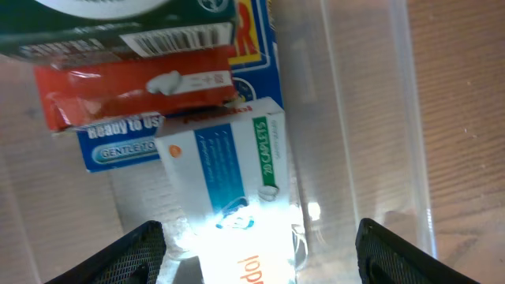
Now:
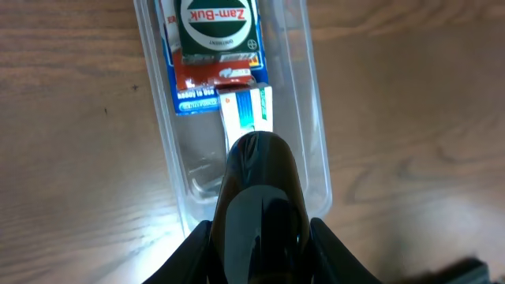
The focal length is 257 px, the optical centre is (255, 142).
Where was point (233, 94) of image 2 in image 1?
[190, 135]
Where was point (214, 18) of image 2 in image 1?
out of view
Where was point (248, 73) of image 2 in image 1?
[224, 83]
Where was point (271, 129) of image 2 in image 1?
[289, 205]
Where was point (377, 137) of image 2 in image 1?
[489, 180]
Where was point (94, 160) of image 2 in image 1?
out of view
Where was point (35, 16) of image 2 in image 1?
out of view
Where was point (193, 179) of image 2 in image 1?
hidden
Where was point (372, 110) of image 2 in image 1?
[480, 132]
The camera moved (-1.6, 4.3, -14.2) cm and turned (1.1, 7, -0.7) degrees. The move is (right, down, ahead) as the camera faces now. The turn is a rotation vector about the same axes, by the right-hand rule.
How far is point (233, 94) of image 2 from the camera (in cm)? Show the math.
Same point in image 1: (190, 135)
Lens distortion: small
With the camera's turn undone = (190, 135) rotated by (-1.1, -7, 0.7) degrees = (155, 139)
Shift in x = 155 - 233 = -78 px
Pixels from centre = 155 - 255 = -100 px
Depth = (focal length * move right - pixels from centre * move ahead) / shift = (257 * (-1.6) - (-100) * (-14.2)) / (-78) = (-411.2 - 1420) / (-78) = -1831.2 / (-78) = 23.5 cm
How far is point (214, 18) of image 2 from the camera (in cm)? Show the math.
Same point in image 1: out of view, so can't triangulate
Depth: about 19.7 cm
